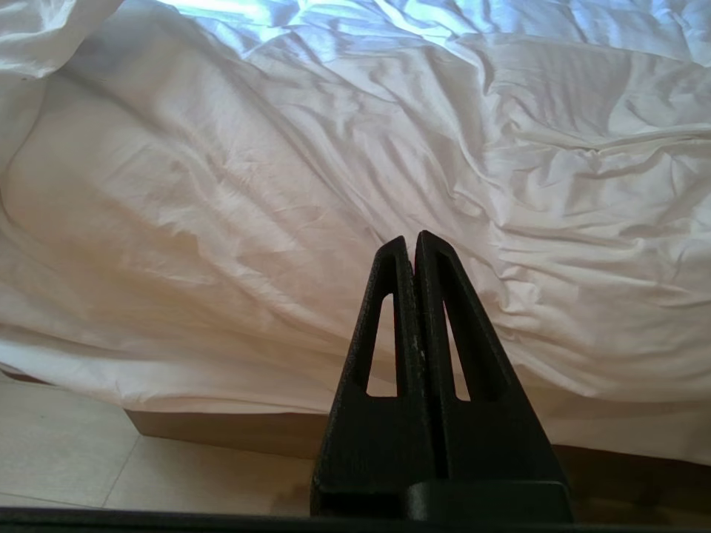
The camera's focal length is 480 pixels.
Camera distance of the bed at (227, 434)? Measure in inches.
31.8
Is the point at (104, 356) in front of the point at (647, 106), as seen from the camera?
no
Range to the point at (250, 304)? Measure in inches.
17.2
Please tell me the depth of the point at (534, 166) as seen from the camera. Measure in inches.
16.8
So how far away from us is the point at (379, 169) in this picture? Measure in inches.
16.9
